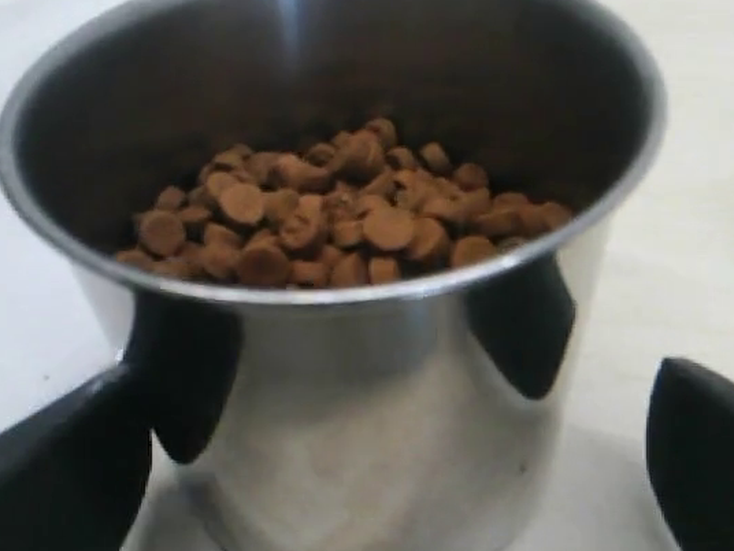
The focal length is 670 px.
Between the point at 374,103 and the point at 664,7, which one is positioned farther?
the point at 664,7

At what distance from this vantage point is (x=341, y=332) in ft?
0.246

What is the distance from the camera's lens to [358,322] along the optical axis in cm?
7.4

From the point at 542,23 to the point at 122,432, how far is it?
97mm

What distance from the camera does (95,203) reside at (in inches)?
4.55

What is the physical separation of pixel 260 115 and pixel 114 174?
3.3 centimetres

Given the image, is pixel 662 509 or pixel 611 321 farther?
pixel 611 321

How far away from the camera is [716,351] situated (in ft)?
0.511

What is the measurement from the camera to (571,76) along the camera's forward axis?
0.113 meters

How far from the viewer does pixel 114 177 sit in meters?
0.120

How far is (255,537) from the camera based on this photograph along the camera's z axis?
0.115 metres

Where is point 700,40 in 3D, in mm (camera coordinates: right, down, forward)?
(140, -98, 281)

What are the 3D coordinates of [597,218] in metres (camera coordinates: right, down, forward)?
(0.026, -0.006, 0.076)

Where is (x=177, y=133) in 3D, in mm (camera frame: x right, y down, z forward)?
(-36, -27, 129)

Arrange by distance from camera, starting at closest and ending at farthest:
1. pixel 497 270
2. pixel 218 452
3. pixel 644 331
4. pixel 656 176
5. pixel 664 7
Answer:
pixel 497 270
pixel 218 452
pixel 644 331
pixel 656 176
pixel 664 7

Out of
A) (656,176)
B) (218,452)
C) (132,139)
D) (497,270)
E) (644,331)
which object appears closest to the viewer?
(497,270)

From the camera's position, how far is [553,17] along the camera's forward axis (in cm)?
11.3

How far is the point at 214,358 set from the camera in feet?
0.266

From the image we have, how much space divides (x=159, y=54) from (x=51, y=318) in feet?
0.270

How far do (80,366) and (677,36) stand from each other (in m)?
0.265

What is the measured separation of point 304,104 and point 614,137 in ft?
0.215

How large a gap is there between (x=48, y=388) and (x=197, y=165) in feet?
0.207

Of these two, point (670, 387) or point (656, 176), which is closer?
point (670, 387)
